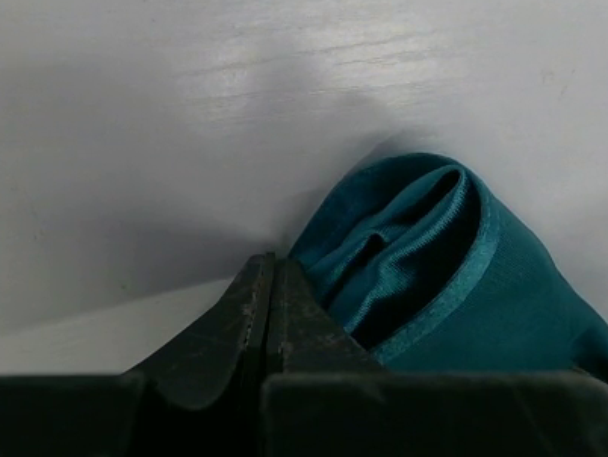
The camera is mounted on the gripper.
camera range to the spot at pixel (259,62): 0.122 m
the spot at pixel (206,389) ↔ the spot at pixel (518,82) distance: 0.122 m
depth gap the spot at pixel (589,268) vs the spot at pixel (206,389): 0.151 m
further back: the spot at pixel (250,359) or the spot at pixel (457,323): the spot at pixel (457,323)
